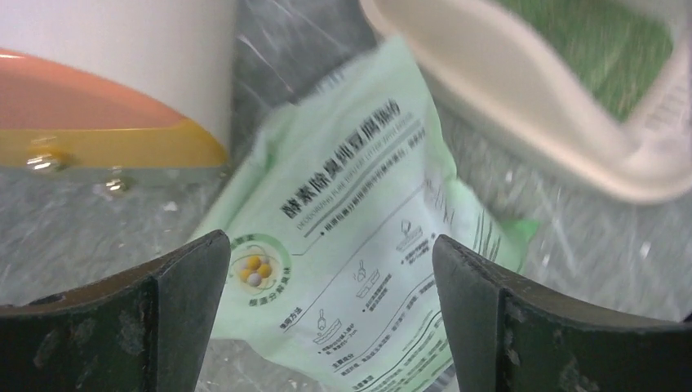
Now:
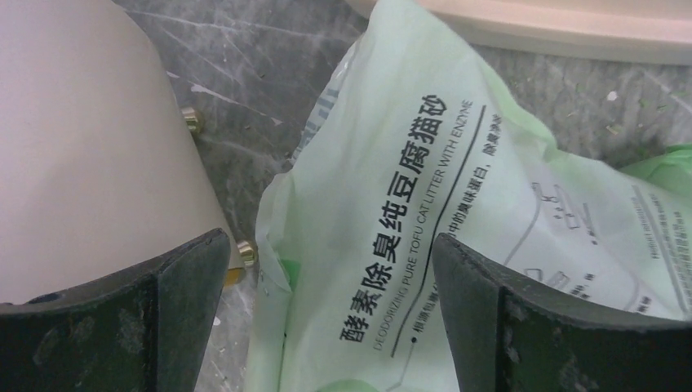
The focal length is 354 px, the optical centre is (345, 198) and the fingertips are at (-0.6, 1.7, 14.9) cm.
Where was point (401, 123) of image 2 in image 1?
[370, 107]
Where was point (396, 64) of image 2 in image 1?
[382, 76]
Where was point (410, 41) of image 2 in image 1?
[395, 67]
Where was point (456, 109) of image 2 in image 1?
[404, 115]
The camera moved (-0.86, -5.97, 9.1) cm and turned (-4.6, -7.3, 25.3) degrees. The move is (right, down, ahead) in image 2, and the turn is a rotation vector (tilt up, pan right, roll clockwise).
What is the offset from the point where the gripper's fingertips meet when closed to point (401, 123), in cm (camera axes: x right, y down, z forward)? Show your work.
In image 1: (370, 107)
Lens distortion: small
Corrected for the turn = (370, 107) rotated by (4.6, 7.3, -25.3) degrees = (366, 64)
Parallax in y = 64 - 123 = -59 px
Pixels from centre = 64 - 198 = -134 px
Depth = (focal length * move down - pixels from centre * move ahead) / parallax = (354 * (-5.97) - (-134) * 9.1) / (-59) = (-2113.38 - (-1219.4)) / (-59) = -893.98 / (-59) = 15.2 cm
Right of the camera = (x - centre x) * depth / focal length = (401 - 345) * 15.2 / 354 = 2.4 cm
Down from the camera = (y - centre y) * depth / focal length = (123 - 198) * 15.2 / 354 = -3.2 cm
From the fingertips = (right, down, depth) - fingertips = (2.4, -3.2, 15.2) - (-0.6, 1.7, 14.9) = (3.0, -4.9, 0.3) cm
Would closing now pinch that exact spot? no
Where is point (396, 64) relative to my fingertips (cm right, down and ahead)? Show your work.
In image 1: (382, 76)
Lens distortion: small
Corrected for the turn = (382, 76) rotated by (4.6, 7.3, -25.3) degrees = (364, 28)
Parallax in y = 28 - 64 = -36 px
Pixels from centre = 28 - 198 = -170 px
Depth = (focal length * move down - pixels from centre * move ahead) / parallax = (354 * (-5.97) - (-170) * 9.1) / (-36) = (-2113.38 - (-1547)) / (-36) = -566.38 / (-36) = 15.7 cm
Right of the camera = (x - centre x) * depth / focal length = (396 - 345) * 15.7 / 354 = 2.3 cm
Down from the camera = (y - centre y) * depth / focal length = (64 - 198) * 15.7 / 354 = -5.9 cm
From the fingertips = (right, down, depth) - fingertips = (2.3, -5.9, 15.7) - (-0.6, 1.7, 14.9) = (2.9, -7.6, 0.8) cm
Would closing now pinch that exact spot? no
